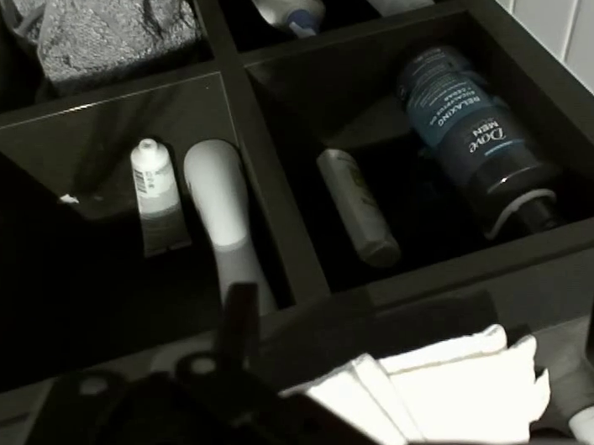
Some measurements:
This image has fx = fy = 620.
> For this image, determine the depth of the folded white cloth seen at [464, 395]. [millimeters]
291 mm.
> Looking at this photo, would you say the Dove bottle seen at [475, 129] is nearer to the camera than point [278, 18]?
Yep.
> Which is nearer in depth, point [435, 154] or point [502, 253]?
Point [502, 253].
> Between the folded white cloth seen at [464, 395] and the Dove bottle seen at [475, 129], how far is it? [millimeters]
208 mm.
